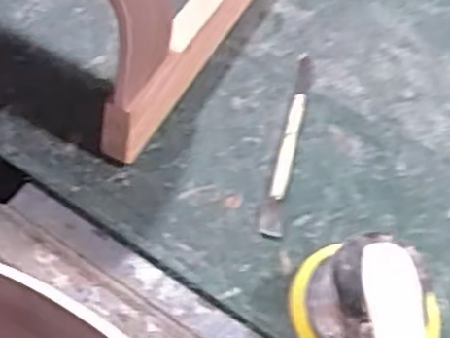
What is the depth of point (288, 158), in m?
0.703
